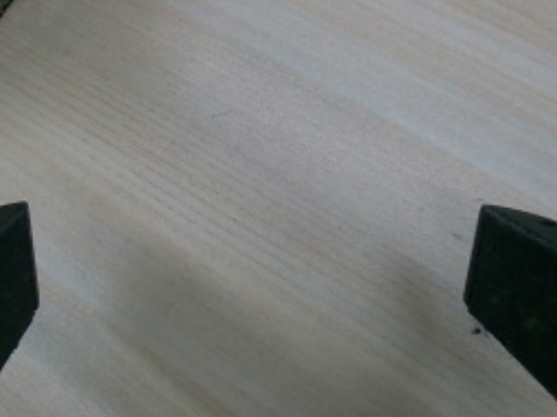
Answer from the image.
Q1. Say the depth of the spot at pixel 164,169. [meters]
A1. I'd estimate 0.122m.

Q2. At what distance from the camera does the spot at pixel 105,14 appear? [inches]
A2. 5.2in or so.

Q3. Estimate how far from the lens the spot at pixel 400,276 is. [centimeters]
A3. 11.9cm.

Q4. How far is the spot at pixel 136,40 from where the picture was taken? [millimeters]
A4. The depth is 130mm.

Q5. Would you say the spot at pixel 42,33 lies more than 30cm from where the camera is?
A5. No.

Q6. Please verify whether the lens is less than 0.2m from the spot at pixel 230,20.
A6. Yes.

